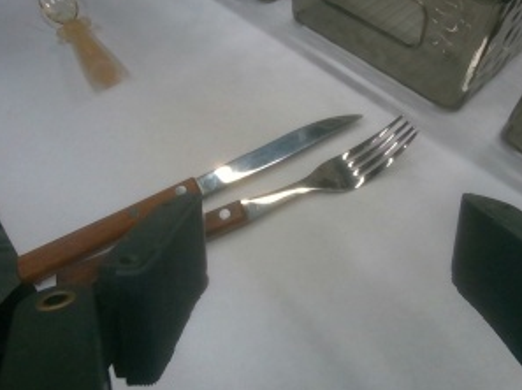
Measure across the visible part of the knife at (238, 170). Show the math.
Physical size ≈ 20.3 cm
Edge pixels: (20, 272), (357, 115)
Size in pixels = sqrt((357 - 20)^2 + (272 - 115)^2) = 372 px
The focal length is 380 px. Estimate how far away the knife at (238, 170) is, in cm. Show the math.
Distance = focal length * physical size / size in pixels = 380 * 20.3 / 372 = 20.7 cm
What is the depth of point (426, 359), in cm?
16.8
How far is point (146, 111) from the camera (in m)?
0.257
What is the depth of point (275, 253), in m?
0.198
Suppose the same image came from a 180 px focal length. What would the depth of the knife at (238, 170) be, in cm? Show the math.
Distance = focal length * physical size / size in pixels = 180 * 20.3 / 372 = 9.8 cm
